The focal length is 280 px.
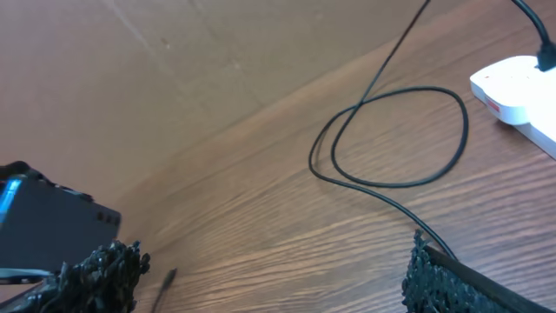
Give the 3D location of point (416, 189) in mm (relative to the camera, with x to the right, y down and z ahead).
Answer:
(155, 37, 307)

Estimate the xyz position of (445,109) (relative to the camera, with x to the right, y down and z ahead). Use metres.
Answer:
(0.220, -0.059, 0.362)

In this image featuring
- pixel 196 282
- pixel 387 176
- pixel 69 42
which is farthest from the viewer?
pixel 69 42

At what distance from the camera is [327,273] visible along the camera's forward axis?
0.297m

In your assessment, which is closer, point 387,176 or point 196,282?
point 387,176

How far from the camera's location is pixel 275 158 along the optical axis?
1.616ft

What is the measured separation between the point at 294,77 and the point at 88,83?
1.534 feet

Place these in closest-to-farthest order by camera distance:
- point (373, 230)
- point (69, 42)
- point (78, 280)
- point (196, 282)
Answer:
point (78, 280), point (373, 230), point (196, 282), point (69, 42)

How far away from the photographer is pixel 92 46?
583 millimetres

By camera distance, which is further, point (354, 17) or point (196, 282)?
point (354, 17)

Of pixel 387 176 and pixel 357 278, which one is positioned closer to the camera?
pixel 357 278

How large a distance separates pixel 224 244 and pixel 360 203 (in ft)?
0.679

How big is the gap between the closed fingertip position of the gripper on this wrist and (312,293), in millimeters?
227

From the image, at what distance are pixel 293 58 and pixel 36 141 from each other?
0.705m

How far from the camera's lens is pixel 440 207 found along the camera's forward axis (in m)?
0.279

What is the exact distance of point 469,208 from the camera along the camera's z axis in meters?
0.264

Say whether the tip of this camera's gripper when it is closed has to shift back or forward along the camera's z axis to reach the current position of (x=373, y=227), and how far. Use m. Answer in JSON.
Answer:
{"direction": "forward", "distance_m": 0.209}

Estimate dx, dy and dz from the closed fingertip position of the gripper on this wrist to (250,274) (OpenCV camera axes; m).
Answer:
(-0.031, 0.113, 0.255)

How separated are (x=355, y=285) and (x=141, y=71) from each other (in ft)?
1.956

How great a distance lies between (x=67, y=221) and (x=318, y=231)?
28.5 cm

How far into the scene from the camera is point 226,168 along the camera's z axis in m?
0.566

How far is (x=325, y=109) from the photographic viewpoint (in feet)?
1.693

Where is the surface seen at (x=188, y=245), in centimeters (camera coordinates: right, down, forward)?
(-14.2, 14.7, 45.8)

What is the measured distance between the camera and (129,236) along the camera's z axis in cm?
58.8

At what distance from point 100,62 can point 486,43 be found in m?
0.715

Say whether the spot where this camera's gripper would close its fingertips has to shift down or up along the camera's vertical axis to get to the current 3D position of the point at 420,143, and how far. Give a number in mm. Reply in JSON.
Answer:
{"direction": "up", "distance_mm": 50}

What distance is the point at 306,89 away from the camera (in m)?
0.610
